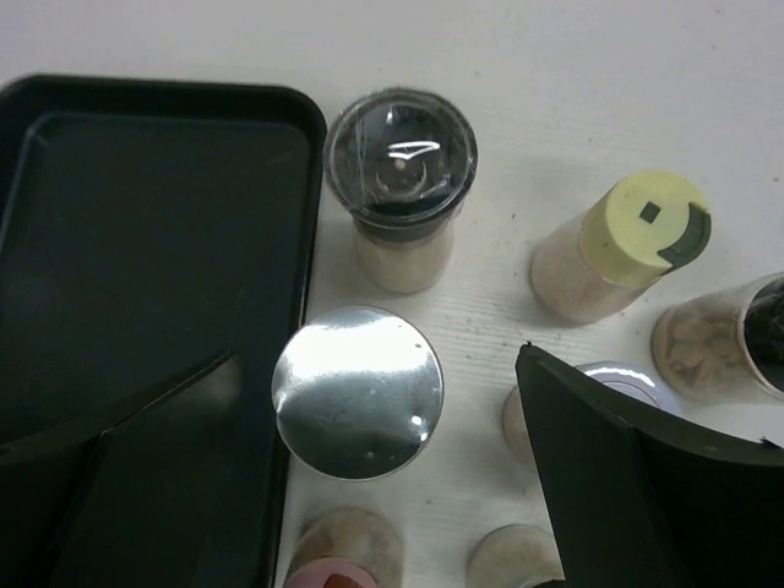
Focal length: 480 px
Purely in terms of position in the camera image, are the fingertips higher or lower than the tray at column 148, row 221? Lower.
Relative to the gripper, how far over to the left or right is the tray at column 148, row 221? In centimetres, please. 16.4 centimetres to the left.
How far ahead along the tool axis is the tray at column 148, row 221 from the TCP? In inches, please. 6.9 inches.
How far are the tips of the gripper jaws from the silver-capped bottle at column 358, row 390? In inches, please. 0.6 inches.
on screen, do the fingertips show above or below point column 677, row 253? Below.
